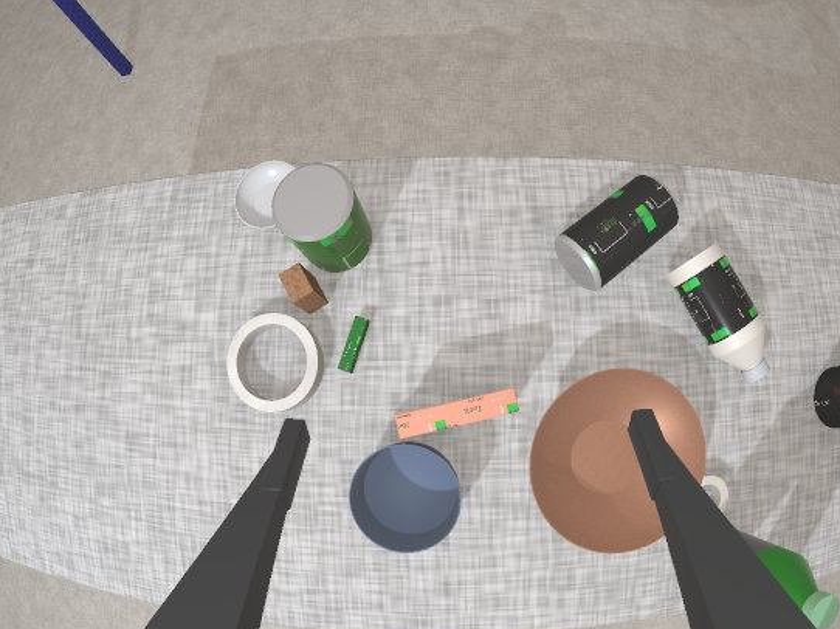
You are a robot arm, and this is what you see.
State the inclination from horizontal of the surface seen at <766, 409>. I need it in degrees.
0

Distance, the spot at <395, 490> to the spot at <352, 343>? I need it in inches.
6

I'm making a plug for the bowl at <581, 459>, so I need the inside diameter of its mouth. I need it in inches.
7

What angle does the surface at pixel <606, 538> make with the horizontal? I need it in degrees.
51

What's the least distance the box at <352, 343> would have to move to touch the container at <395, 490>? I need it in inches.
3

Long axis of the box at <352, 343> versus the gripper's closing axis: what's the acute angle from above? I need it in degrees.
71

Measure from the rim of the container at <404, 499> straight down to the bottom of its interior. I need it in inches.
2

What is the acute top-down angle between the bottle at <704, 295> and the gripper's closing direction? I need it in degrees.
61

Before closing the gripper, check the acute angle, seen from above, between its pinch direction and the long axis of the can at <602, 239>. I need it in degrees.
36

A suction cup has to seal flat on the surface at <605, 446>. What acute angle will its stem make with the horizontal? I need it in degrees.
90

